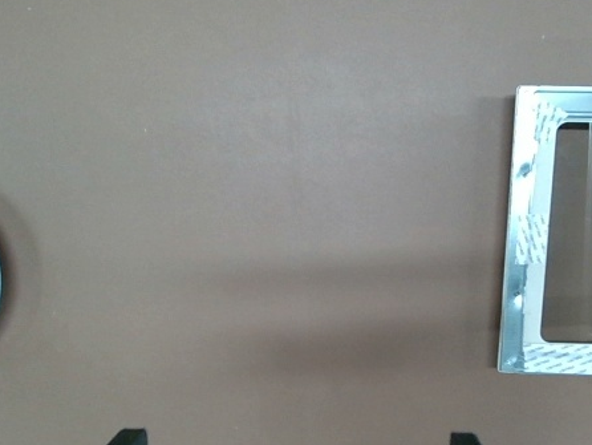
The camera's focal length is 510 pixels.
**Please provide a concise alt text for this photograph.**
A silvery rectangular frame with patterned white patches lies partly in view at the right of a mostly bare brown surface.

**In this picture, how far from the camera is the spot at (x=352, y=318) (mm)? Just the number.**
551

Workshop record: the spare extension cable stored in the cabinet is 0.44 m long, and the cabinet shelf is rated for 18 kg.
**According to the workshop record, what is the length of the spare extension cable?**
The spare extension cable is 0.44 m long.

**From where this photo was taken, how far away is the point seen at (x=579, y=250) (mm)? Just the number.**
526

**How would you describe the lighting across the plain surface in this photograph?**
The lighting is dim and uneven, with soft, diffuse shadows across the surface.

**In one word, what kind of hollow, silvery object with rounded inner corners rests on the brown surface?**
Frame

